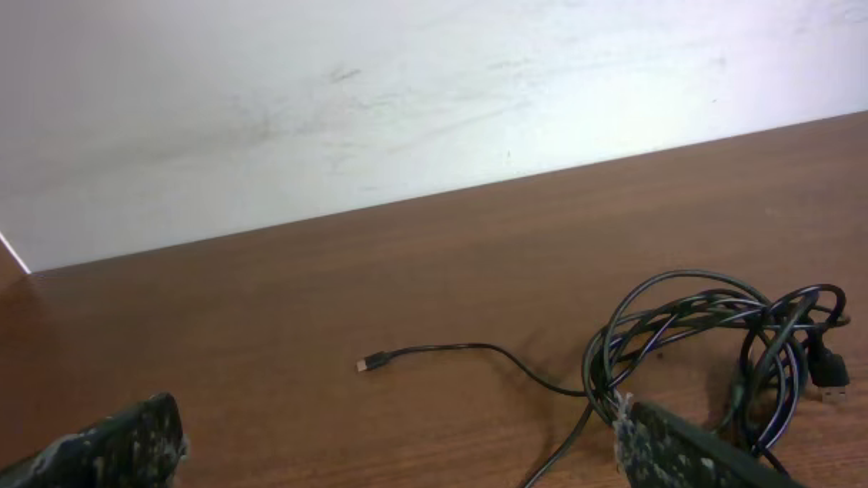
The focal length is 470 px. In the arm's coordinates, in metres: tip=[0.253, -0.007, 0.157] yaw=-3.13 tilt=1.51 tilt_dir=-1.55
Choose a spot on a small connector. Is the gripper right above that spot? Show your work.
Small connector: at (825, 363)
Where the gripper would land: below the picture
Offset right in the picture ≈ 0.209 m
Offset up in the picture ≈ 0.130 m
Picture right, in the arm's axes = (cos(yaw), sin(yaw)) = (cos(-3.13), sin(-3.13)) = (-1.000, -0.012)
Picture up, in the arm's axes = (-sin(yaw), cos(yaw)) = (0.012, -1.000)
Move = offset right · picture right + offset up · picture up = 0.209 · (-1.000, -0.012) + 0.130 · (0.012, -1.000) = (-0.207, -0.133) m
Goal = tip + move = (0.253, -0.007) + (-0.207, -0.133) = (0.046, -0.140) m
Distance to move = √((-0.207)² + (-0.133)²) = 0.246 m
Lined up (within 0.02 m)? 0.246 ≥ 0.02, so no
